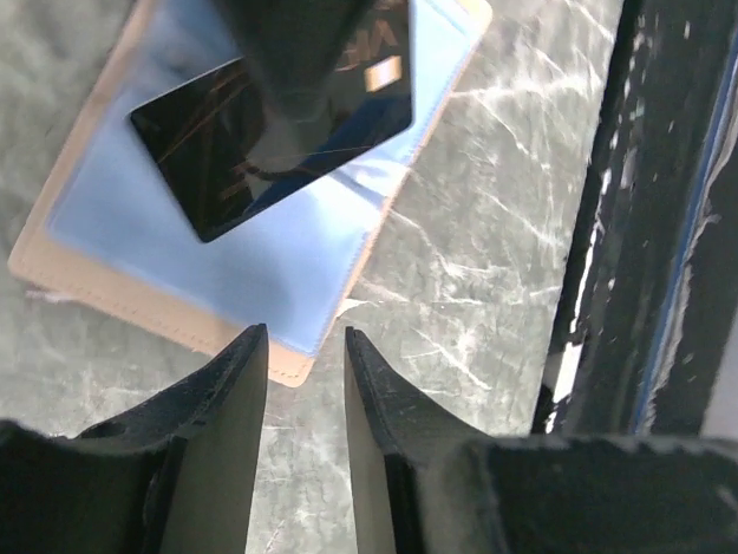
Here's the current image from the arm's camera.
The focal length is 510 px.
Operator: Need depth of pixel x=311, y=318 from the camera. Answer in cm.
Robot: 19.3
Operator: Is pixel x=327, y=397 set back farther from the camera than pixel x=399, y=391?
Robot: Yes.
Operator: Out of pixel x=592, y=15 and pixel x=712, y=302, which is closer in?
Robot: pixel x=592, y=15
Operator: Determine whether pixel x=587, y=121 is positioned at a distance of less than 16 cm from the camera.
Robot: No.
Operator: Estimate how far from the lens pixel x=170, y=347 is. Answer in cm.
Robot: 17.3
